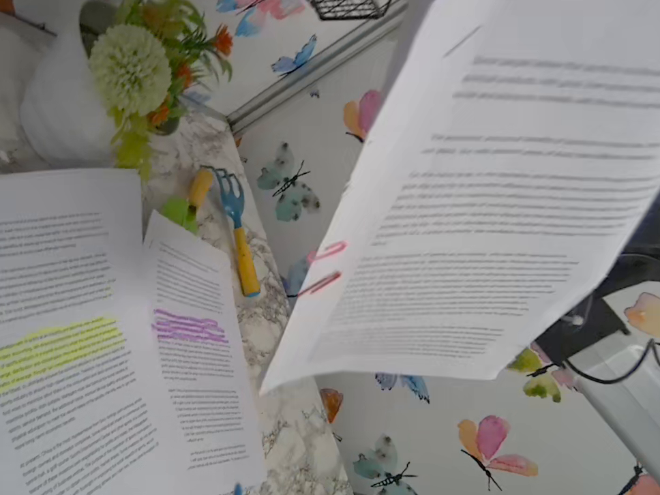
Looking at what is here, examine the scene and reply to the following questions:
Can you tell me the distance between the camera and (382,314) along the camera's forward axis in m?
0.258

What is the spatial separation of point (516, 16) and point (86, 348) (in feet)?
1.258

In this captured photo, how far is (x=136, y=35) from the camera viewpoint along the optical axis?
13.12 inches

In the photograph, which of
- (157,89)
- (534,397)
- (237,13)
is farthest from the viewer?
(534,397)

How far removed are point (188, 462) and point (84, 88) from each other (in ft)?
1.171

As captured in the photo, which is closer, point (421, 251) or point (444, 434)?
point (421, 251)

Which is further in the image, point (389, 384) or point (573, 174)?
point (389, 384)

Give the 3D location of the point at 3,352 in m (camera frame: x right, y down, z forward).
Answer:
(-0.251, 0.076, 0.303)

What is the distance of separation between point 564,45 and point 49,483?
38.5 cm

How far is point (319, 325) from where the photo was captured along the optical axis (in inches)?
9.81

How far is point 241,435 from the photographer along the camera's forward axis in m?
0.559

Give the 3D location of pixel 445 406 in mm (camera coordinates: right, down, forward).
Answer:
(187, 260, 847)

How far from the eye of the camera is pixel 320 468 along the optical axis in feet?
2.401

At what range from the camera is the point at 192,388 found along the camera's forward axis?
0.502 m

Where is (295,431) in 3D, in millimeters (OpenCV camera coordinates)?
(-56, 266, 696)

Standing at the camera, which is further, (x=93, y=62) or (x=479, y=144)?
(x=93, y=62)

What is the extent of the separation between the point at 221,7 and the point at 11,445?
0.578 metres

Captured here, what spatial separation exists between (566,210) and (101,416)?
1.202 feet

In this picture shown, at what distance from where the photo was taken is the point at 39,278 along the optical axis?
0.357 metres

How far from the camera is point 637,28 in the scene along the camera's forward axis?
0.569 feet

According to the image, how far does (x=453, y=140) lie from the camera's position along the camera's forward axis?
0.188 meters

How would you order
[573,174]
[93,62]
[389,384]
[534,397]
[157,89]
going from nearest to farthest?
[573,174] < [93,62] < [157,89] < [534,397] < [389,384]

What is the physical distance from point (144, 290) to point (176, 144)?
27.1 centimetres
